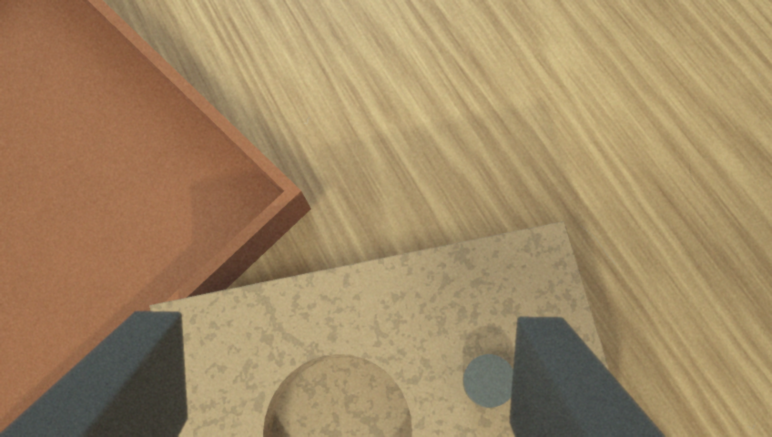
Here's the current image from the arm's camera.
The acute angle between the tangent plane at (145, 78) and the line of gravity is 90 degrees.
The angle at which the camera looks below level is 71 degrees.
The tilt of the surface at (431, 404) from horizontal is 0 degrees.
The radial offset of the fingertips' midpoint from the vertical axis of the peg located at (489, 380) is 3 cm.
